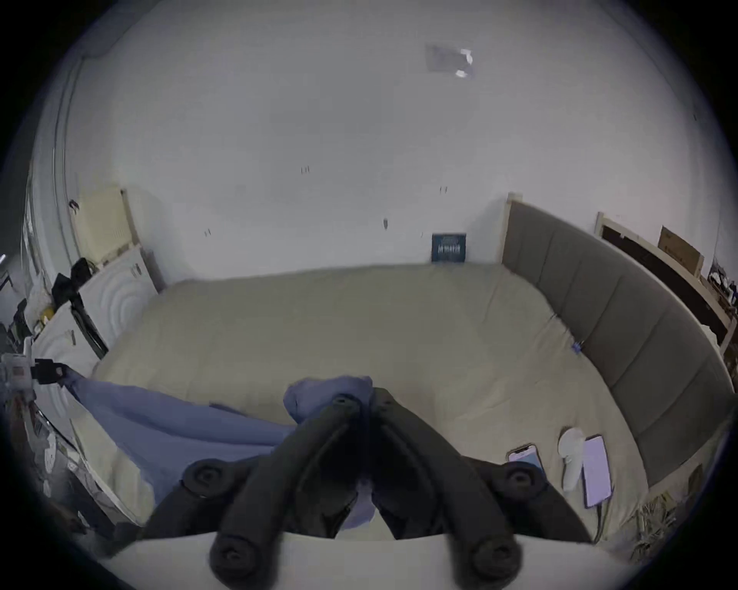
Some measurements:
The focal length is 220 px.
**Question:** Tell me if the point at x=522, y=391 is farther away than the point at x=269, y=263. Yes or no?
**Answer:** No

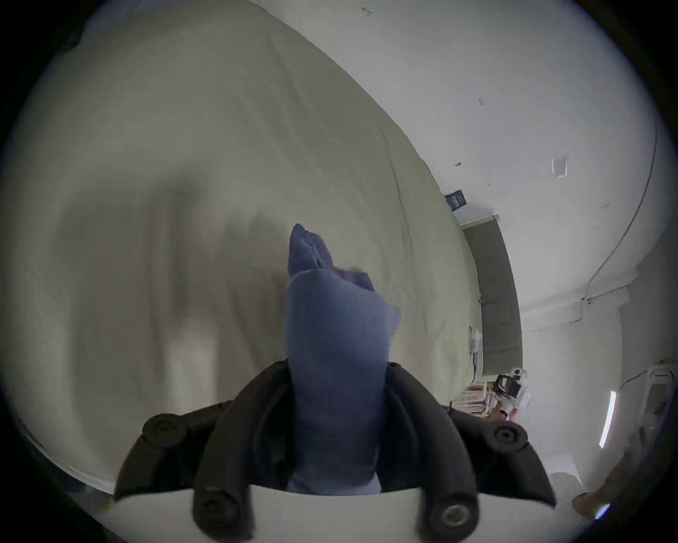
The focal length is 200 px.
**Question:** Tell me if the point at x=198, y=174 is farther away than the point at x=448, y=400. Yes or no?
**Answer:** No

